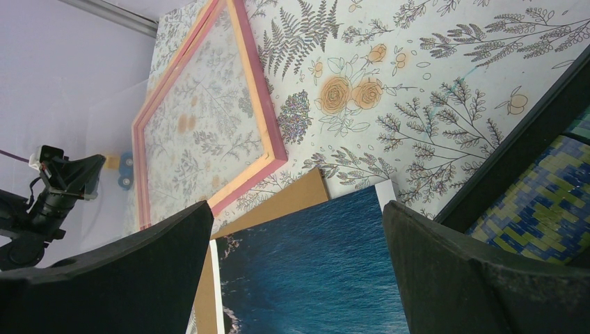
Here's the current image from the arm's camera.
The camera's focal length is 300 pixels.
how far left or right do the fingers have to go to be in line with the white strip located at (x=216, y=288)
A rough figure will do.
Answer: left: 11 centimeters
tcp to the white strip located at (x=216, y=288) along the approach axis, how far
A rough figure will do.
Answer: 6 centimeters
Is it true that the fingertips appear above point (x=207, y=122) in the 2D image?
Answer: no
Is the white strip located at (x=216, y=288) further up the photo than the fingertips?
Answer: no
